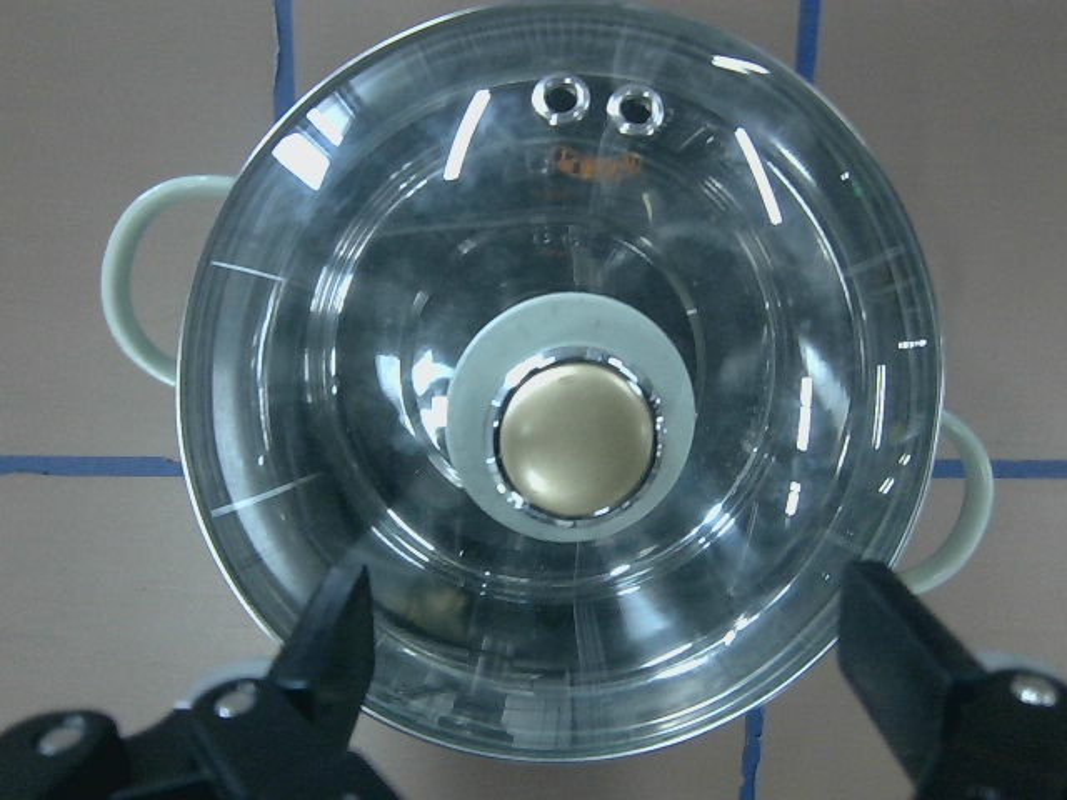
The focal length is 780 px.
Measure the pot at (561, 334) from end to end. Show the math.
True span ≈ 23.8 cm
Endpoints: (213, 553), (902, 208)
Apparent span = √((902 - 213)² + (553 - 208)²) = 771 px
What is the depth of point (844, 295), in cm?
25.1
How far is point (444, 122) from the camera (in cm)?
24.3
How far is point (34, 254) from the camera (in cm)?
36.6
